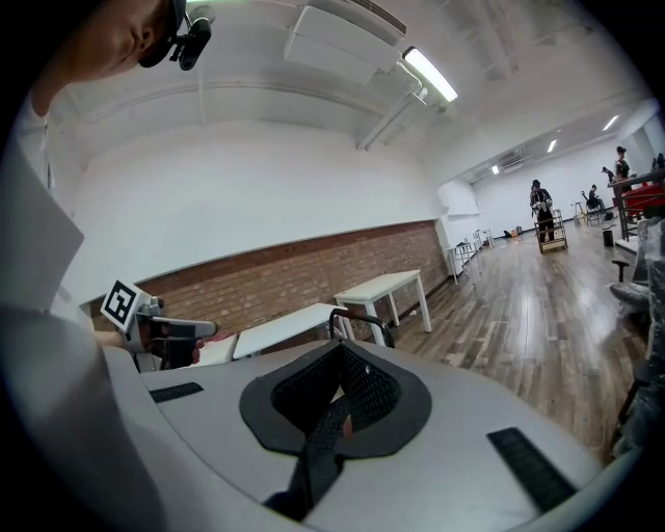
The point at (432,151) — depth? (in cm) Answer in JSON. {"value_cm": 265.0}
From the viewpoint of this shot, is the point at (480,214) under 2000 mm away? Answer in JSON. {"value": false}
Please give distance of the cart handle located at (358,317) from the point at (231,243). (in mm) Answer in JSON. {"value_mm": 1185}
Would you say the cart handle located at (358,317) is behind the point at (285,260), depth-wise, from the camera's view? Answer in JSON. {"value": false}
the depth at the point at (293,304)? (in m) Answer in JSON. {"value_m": 1.477}
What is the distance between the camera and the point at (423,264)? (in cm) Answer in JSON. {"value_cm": 263.3}
